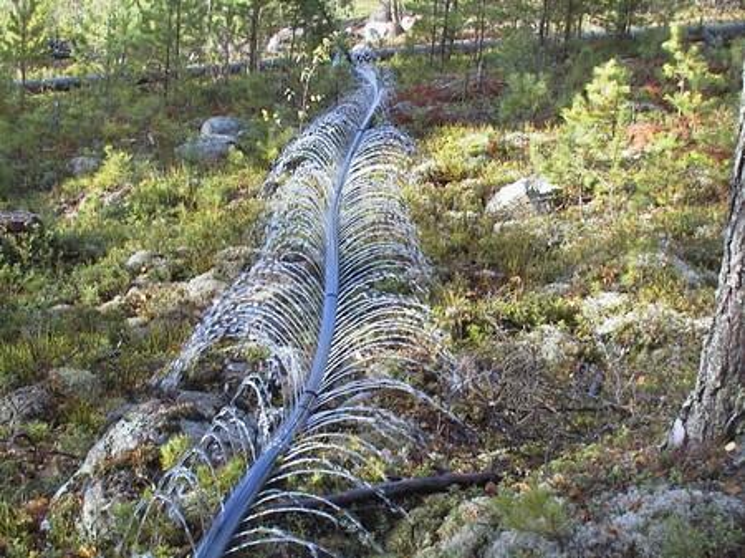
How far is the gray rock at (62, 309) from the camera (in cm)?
900.8
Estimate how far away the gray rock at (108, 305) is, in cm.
897.7
